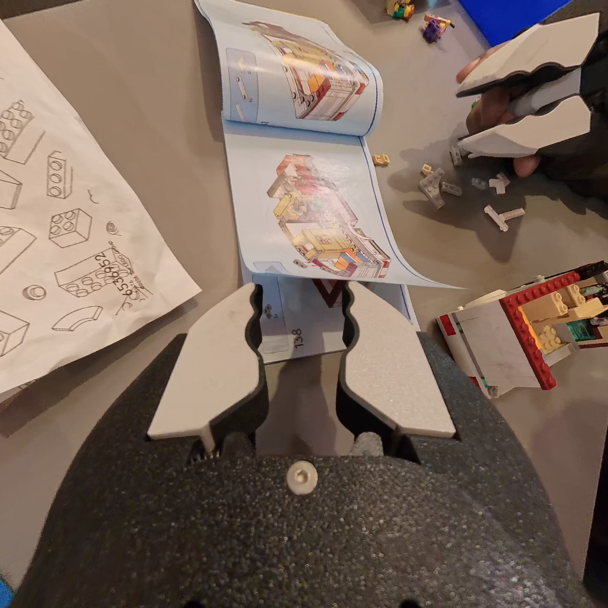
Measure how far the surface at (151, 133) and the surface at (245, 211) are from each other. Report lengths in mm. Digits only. 87
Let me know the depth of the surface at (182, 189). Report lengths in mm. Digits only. 178
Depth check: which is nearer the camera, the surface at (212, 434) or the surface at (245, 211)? surface at (212, 434)
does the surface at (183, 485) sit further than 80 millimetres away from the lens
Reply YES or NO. NO.
